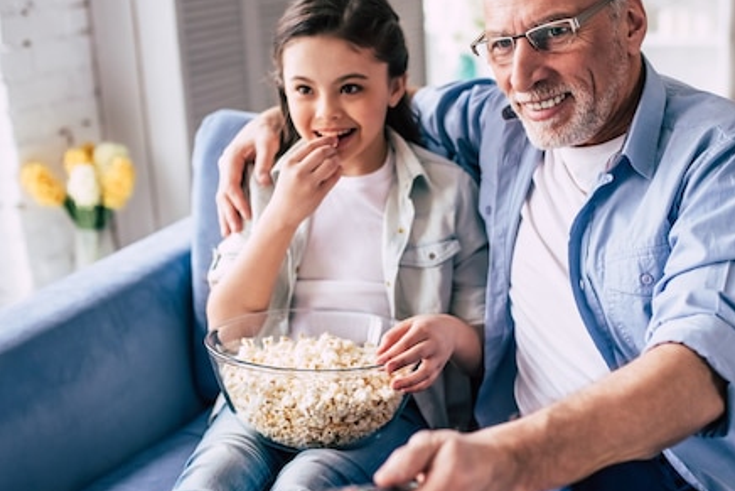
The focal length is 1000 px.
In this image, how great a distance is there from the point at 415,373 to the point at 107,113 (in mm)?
1554

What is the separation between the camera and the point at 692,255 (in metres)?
1.17

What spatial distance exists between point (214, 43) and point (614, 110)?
1564 mm

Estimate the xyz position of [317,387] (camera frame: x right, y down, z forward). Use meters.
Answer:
(-0.07, 0.19, 1.34)

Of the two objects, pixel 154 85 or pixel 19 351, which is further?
pixel 154 85

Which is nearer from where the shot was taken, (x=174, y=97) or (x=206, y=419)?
(x=206, y=419)

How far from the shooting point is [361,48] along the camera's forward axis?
5.24 feet

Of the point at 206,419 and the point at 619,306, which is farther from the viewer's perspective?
the point at 206,419

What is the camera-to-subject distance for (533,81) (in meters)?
1.39

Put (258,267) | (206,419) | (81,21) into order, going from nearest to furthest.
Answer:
(258,267) < (206,419) < (81,21)

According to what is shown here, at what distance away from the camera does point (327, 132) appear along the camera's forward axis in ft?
5.26

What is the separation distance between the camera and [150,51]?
2594mm

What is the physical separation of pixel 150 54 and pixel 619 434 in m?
1.92

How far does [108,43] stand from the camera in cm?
259

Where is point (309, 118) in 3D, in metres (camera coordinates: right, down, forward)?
(-0.09, -0.20, 1.61)

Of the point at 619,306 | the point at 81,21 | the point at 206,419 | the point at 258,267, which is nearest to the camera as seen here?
the point at 619,306

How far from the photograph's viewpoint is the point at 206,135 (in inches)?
75.7

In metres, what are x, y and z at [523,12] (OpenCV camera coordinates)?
(0.21, -0.32, 1.37)

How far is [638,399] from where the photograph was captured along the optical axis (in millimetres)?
1004

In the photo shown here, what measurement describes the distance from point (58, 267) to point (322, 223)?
1080 mm

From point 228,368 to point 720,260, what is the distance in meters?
0.66

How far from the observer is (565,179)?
4.91ft

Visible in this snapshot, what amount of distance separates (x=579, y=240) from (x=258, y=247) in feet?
1.66
